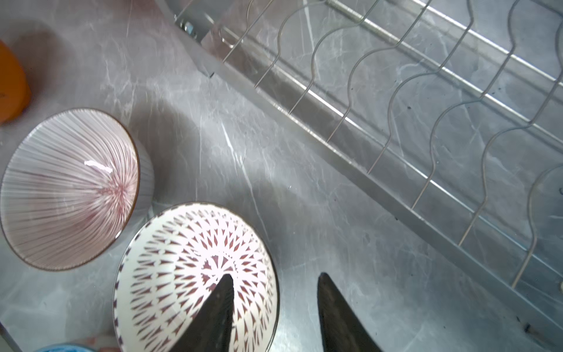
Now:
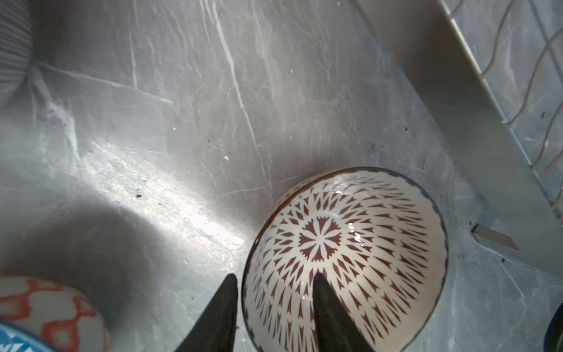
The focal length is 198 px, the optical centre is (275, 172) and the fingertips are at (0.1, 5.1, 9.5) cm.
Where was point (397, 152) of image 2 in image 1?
[393, 239]
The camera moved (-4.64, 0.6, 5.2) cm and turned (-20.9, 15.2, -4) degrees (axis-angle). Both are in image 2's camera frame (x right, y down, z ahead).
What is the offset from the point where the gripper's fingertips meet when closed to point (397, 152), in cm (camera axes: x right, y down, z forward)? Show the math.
Same point in image 1: (393, 239)
Lens distortion: small
Corrected for the turn = (393, 239) rotated by (20.9, -15.2, 4) degrees = (324, 166)
Shift in x = 324 - 397 = -73 px
Pixels from centre = 324 - 275 = 49 px
Depth = (focal length * move right - pixels from centre * move ahead) / shift = (198 * (-4.64) - 49 * 5.2) / (-73) = (-918.72 - 254.8) / (-73) = -1173.52 / (-73) = 16.1 cm
Right of the camera = (x - centre x) * depth / focal length = (397 - 275) * 16.1 / 198 = 9.9 cm
Down from the camera = (y - centre y) * depth / focal length = (152 - 172) * 16.1 / 198 = -1.6 cm
From the fingertips = (right, down, depth) - fingertips = (9.9, -1.6, 16.1) - (0.1, 5.1, 9.5) = (9.8, -6.7, 6.6) cm
Between the fingers? no
